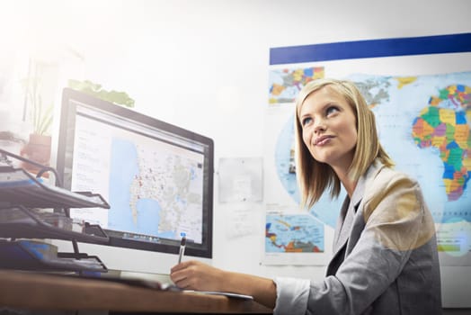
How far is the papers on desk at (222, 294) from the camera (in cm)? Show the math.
Edges: (184, 289), (252, 297)
Actual size ≈ 11.5 cm
Size in the image = sqrt((252 - 184)^2 + (297 - 289)^2) = 68 px
Focal length ≈ 540 px
Distance = focal length * actual size / size in the image = 540 * 11.5 / 68 = 91.3 cm
